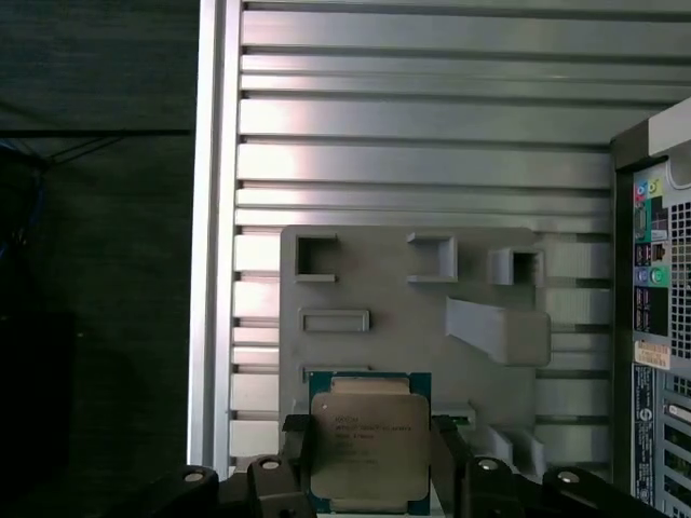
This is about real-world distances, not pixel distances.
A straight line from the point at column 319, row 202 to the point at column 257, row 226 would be 0.058 m long.
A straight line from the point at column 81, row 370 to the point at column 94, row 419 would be 0.140 m long.
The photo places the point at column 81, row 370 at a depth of 1.186 m.
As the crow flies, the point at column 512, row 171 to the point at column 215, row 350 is 0.303 m.
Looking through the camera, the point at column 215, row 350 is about 0.373 m away.
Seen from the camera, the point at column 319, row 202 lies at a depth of 0.374 m.
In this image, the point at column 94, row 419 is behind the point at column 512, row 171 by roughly 0.808 m.
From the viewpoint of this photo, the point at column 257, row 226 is 0.376 m away.
